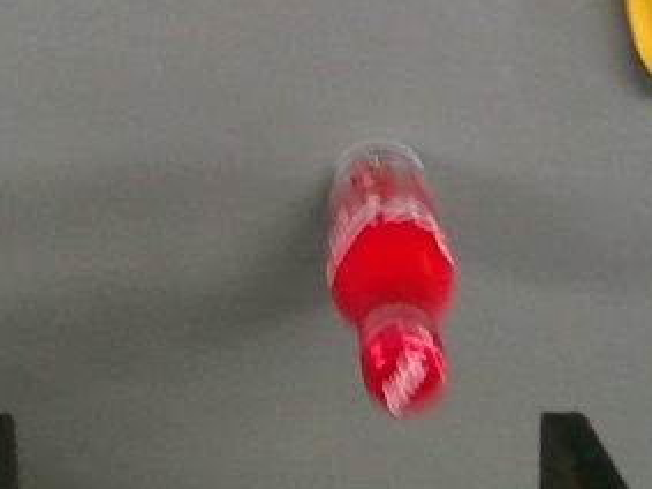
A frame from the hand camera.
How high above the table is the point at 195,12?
0 mm
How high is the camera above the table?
440 mm
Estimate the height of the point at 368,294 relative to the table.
141 mm
